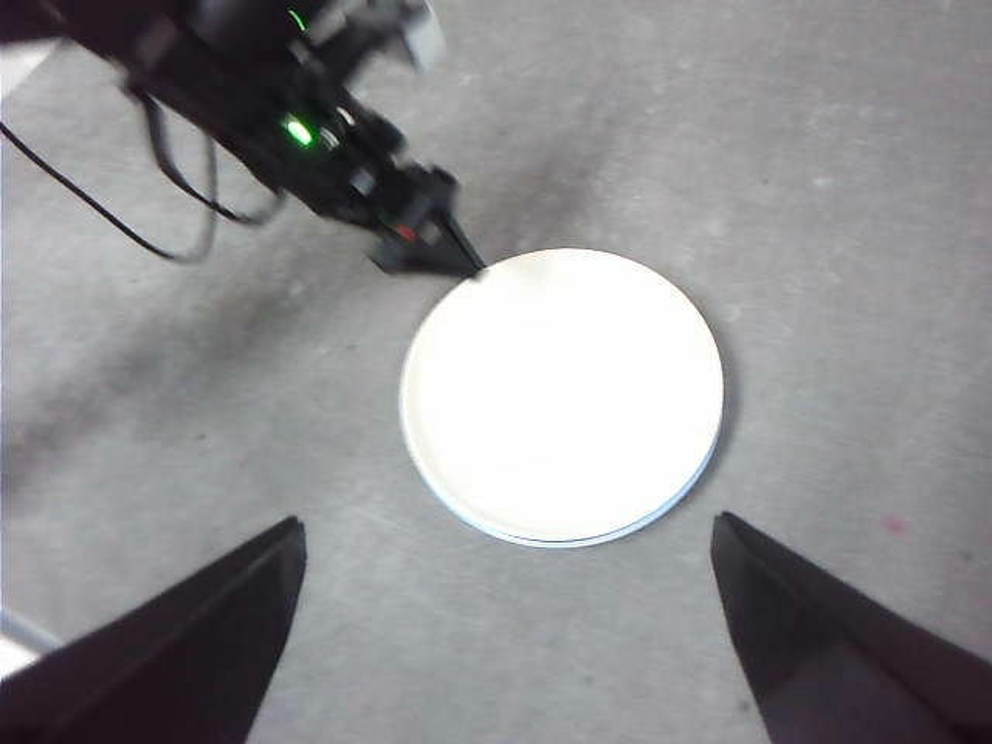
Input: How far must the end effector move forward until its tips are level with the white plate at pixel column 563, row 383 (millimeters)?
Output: 337 millimeters
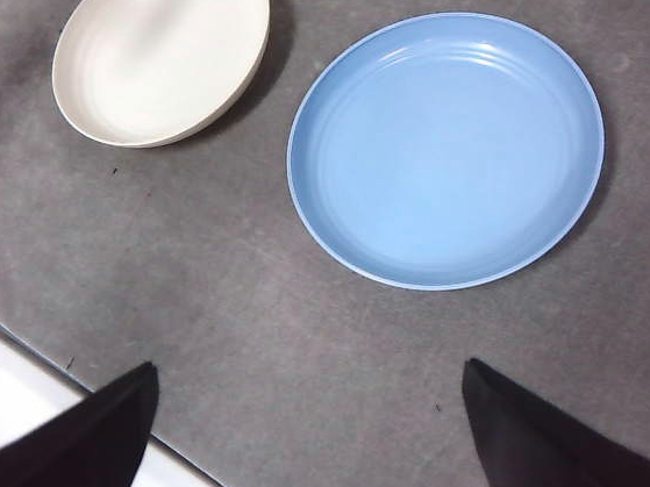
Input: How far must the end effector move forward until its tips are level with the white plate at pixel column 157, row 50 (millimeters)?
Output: 388 millimeters
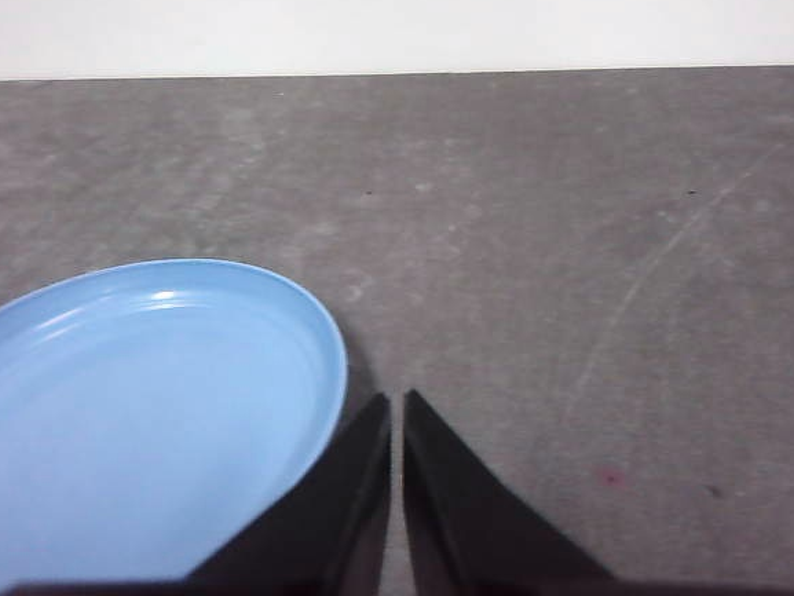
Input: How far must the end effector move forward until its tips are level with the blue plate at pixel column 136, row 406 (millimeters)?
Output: 140 millimeters
